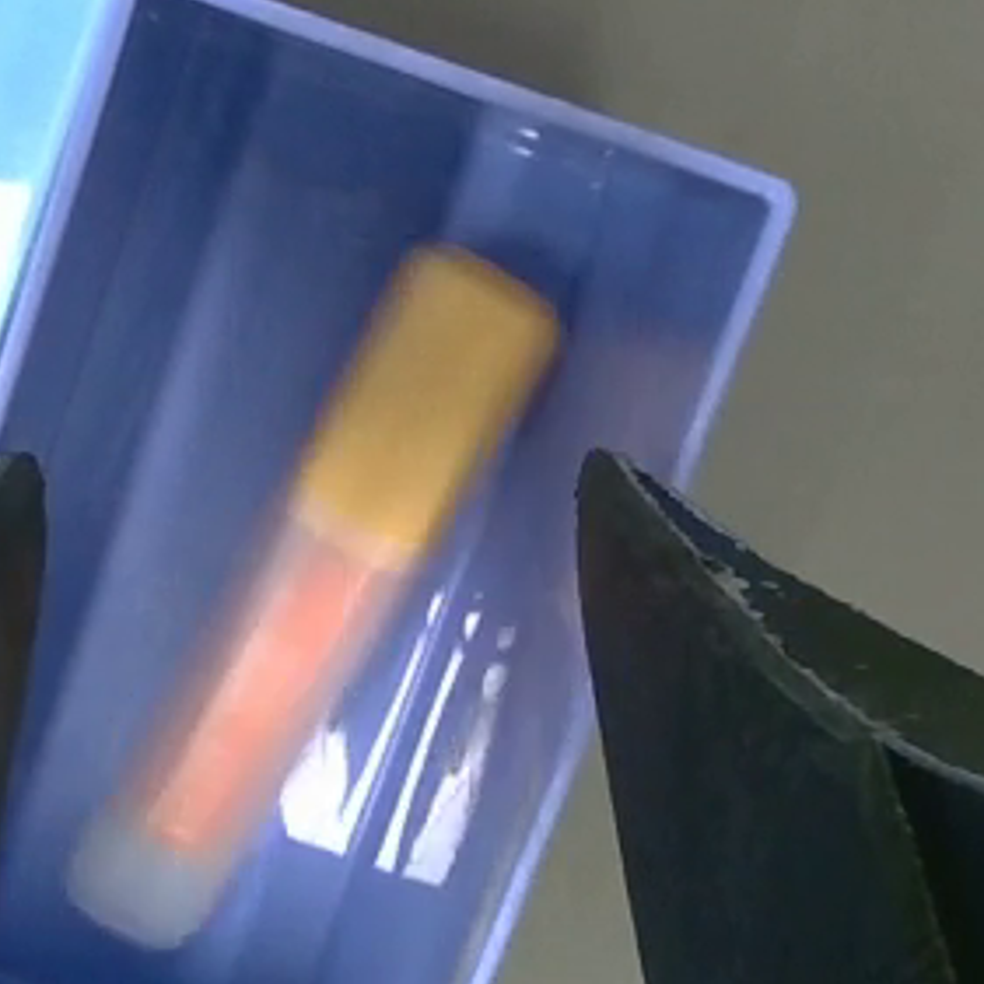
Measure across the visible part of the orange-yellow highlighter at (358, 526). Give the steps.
Physical size ~ 12.4 cm
Opposite edges: (130, 941), (500, 269)
Size in pixels = sqrt((500 - 130)**2 + (941 - 269)**2) = 767 px
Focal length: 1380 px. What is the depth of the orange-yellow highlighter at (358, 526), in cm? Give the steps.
Depth = focal length * physical size / size in pixels = 1380 * 12.4 / 767 = 22.3 cm
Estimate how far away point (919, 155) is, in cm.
21.5
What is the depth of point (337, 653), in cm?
20.9
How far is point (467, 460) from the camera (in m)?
0.20
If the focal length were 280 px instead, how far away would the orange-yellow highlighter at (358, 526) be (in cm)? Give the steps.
Depth = focal length * physical size / size in pixels = 280 * 12.4 / 767 = 4.5 cm
